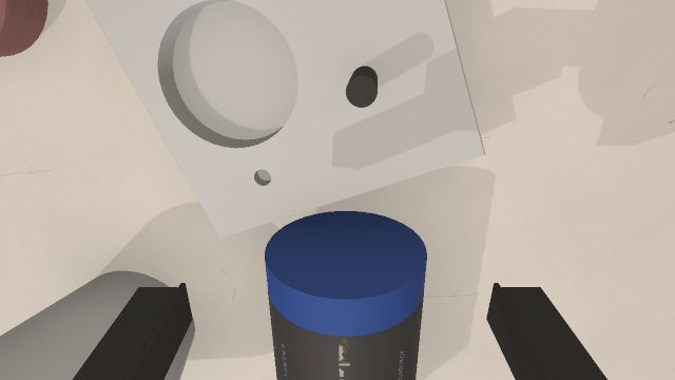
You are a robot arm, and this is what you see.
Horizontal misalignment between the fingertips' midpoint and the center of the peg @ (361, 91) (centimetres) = 5
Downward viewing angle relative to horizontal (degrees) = 66
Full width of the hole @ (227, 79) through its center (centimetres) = 5
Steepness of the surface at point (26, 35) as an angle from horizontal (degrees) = 90
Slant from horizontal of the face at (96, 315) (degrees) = 80
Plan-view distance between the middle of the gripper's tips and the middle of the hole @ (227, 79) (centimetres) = 7
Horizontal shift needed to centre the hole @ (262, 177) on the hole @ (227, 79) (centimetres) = 4
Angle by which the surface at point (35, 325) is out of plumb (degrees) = 10
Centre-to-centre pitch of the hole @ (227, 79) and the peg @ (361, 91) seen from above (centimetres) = 5
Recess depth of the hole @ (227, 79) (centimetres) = 1
